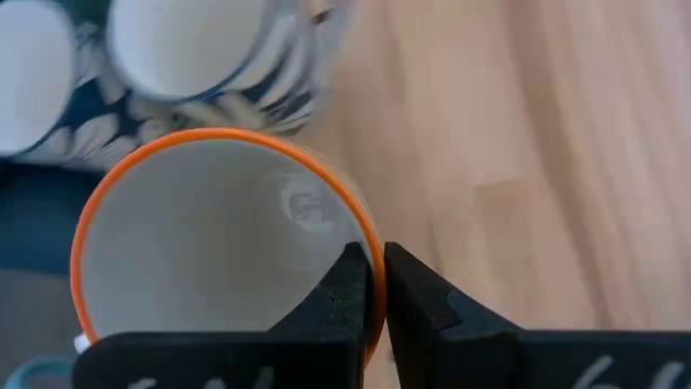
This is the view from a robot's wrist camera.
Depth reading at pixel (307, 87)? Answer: 19.7 cm.
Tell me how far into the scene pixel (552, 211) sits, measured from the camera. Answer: 34.0 cm.
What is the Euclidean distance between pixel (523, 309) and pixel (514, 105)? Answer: 20.0 cm.
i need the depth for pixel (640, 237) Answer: 32.0 cm.
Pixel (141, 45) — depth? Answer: 15.8 cm.
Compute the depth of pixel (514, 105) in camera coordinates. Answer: 35.5 cm.
